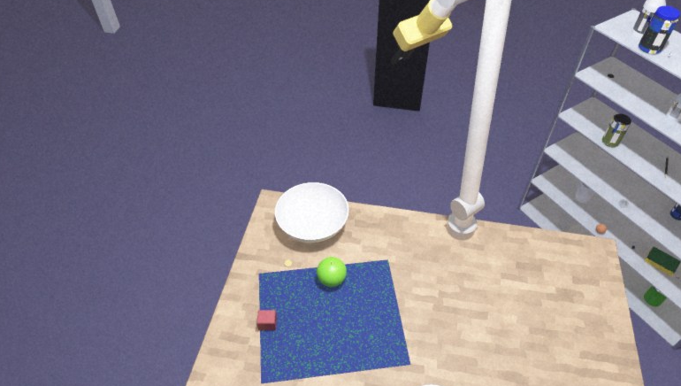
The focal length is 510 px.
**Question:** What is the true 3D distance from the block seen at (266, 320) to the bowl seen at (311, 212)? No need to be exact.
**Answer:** 0.4 m

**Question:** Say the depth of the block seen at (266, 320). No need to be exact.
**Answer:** 1.2 m

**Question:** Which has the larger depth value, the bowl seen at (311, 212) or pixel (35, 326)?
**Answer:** pixel (35, 326)

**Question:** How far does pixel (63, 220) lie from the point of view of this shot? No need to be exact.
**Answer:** 2.5 m

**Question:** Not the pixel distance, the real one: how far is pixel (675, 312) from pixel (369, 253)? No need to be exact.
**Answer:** 1.7 m

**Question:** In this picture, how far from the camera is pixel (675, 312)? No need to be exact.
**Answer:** 2.2 m

